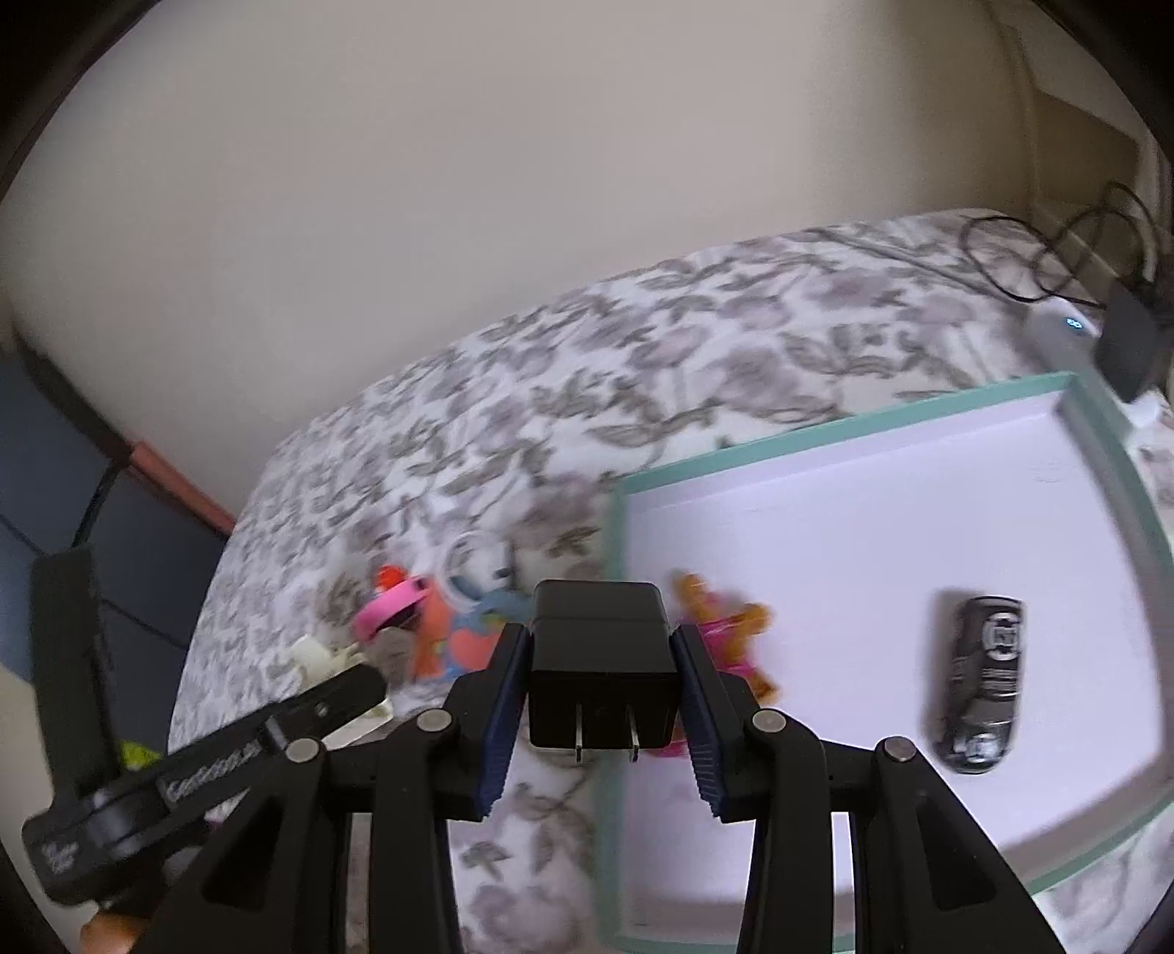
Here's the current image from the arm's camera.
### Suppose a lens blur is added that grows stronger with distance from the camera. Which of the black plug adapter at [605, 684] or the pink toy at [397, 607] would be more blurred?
The pink toy

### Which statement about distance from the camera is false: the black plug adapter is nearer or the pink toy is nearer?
The pink toy is nearer

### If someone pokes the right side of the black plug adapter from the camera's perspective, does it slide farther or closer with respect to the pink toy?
Closer

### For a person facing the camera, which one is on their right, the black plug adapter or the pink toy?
The pink toy

